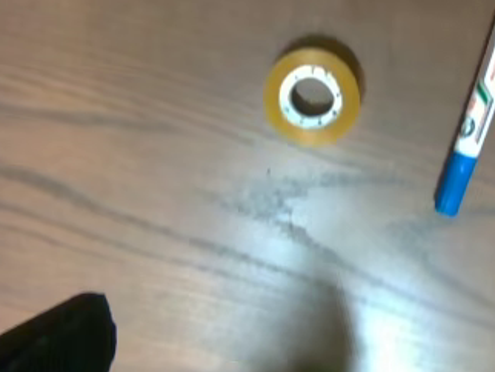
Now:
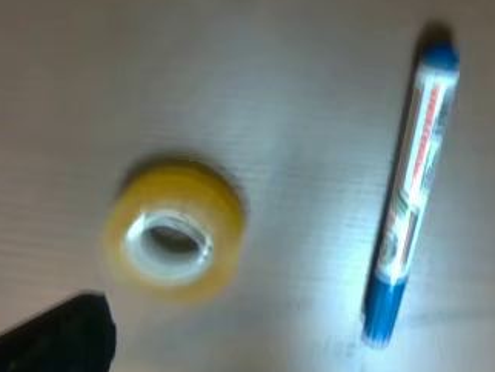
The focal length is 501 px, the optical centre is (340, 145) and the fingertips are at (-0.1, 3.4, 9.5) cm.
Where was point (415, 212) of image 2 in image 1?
[490, 101]
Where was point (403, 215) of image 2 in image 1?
[481, 102]
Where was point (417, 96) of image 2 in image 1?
out of view
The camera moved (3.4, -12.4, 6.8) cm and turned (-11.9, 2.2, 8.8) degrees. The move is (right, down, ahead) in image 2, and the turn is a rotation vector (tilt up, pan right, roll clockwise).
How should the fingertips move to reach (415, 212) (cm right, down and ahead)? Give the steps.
In image 1: (490, 101)
Lens distortion: small
Corrected for the turn = (490, 101) rotated by (11.9, -2.2, -8.8) degrees = (459, -28)
Parallax in y = -28 - 212 = -240 px
Pixels from centre = -28 - 145 = -173 px
Depth = (focal length · move down - pixels from centre · move ahead) / parallax = (501 · (-12.4) - (-173) · 6.8) / (-240) = (-6212.4 - (-1176.4)) / (-240) = -5036 / (-240) = 21.0 cm
Right of the camera = (x - centre x) · depth / focal length = (415 - 340) · 21.0 / 501 = 3.1 cm
Down from the camera = (y - centre y) · depth / focal length = (212 - 145) · 21.0 / 501 = 2.8 cm
Offset = (right, down, depth) - fingertips = (3.1, 2.8, 21.0) - (-0.1, 3.4, 9.5) = (3.2, -0.6, 11.5) cm
Would the fingertips close on that exact spot? no
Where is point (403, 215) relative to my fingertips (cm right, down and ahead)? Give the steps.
In image 1: (481, 102)
Lens distortion: small
Corrected for the turn = (481, 102) rotated by (11.9, -2.2, -8.8) degrees = (450, -26)
Parallax in y = -26 - 215 = -241 px
Pixels from centre = -26 - 145 = -171 px
Depth = (focal length · move down - pixels from centre · move ahead) / parallax = (501 · (-12.4) - (-171) · 6.8) / (-241) = (-6212.4 - (-1162.8)) / (-241) = -5049.6 / (-241) = 21.0 cm
Right of the camera = (x - centre x) · depth / focal length = (403 - 340) · 21.0 / 501 = 2.6 cm
Down from the camera = (y - centre y) · depth / focal length = (215 - 145) · 21.0 / 501 = 2.9 cm
Offset = (right, down, depth) - fingertips = (2.6, 2.9, 21.0) - (-0.1, 3.4, 9.5) = (2.7, -0.5, 11.5) cm
Would the fingertips close on that exact spot? no
